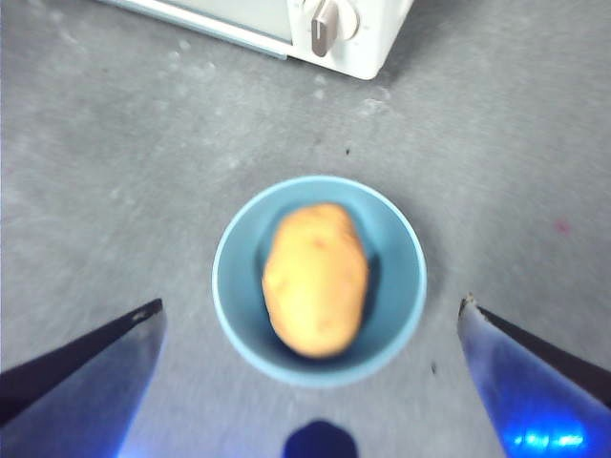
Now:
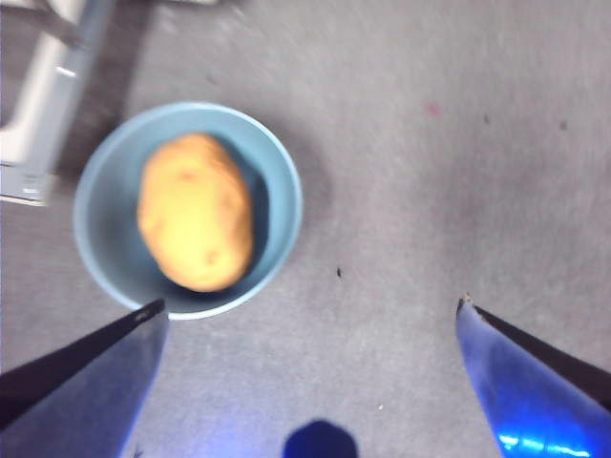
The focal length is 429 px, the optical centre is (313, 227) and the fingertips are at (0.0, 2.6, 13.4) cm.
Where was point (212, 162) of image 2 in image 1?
[343, 235]
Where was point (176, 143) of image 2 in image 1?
[314, 210]
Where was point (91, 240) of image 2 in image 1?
[219, 285]
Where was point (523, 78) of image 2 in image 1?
out of view
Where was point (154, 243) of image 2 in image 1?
[274, 301]
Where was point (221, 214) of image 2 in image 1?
[341, 286]
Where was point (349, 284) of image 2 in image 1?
[442, 384]
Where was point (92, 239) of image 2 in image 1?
[220, 284]
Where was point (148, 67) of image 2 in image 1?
[293, 128]
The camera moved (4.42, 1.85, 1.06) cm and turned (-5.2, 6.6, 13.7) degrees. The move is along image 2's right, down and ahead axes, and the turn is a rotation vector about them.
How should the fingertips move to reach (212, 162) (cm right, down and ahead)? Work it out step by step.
Same point in image 1: (343, 235)
Lens distortion: small
Corrected for the turn = (343, 235) rotated by (5.2, -6.6, -13.7) degrees = (290, 195)
Parallax in x = 290 - 212 = 78 px
Pixels from centre = 290 - 313 = -23 px
Depth = (focal length * move right - pixels from centre * move ahead) / parallax = (429 * 4.42 - (-23) * 1.06) / 78 = (1896.18 - (-24.38)) / 78 = 1920.56 / 78 = 24.6 cm
Right of the camera = (x - centre x) * depth / focal length = (212 - 313) * 24.6 / 429 = -5.8 cm
Down from the camera = (y - centre y) * depth / focal length = (162 - 227) * 24.6 / 429 = -3.7 cm
From the fingertips = (right, down, depth) - fingertips = (-5.8, -3.7, 24.6) - (0.0, 2.6, 13.4) = (-5.8, -6.3, 11.2) cm
Between the fingers? no
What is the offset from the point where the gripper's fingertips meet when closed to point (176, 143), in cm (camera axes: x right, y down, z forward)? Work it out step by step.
Same point in image 1: (314, 210)
Lens distortion: small
Corrected for the turn = (314, 210) rotated by (5.2, -6.6, -13.7) degrees = (256, 177)
Parallax in x = 256 - 176 = 80 px
Pixels from centre = 256 - 313 = -57 px
Depth = (focal length * move right - pixels from centre * move ahead) / parallax = (429 * 4.42 - (-57) * 1.06) / 80 = (1896.18 - (-60.42)) / 80 = 1956.6 / 80 = 24.5 cm
Right of the camera = (x - centre x) * depth / focal length = (176 - 313) * 24.5 / 429 = -7.8 cm
Down from the camera = (y - centre y) * depth / focal length = (143 - 227) * 24.5 / 429 = -4.8 cm
From the fingertips = (right, down, depth) - fingertips = (-7.8, -4.8, 24.5) - (0.0, 2.6, 13.4) = (-7.8, -7.4, 11.1) cm
Between the fingers? no
